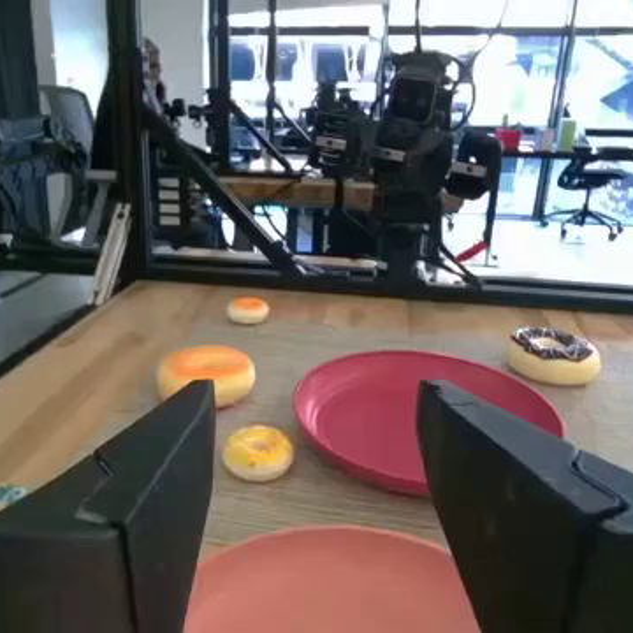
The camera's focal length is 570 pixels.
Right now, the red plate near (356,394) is 39 cm from the gripper tips.
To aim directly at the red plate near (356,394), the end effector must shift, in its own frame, down.
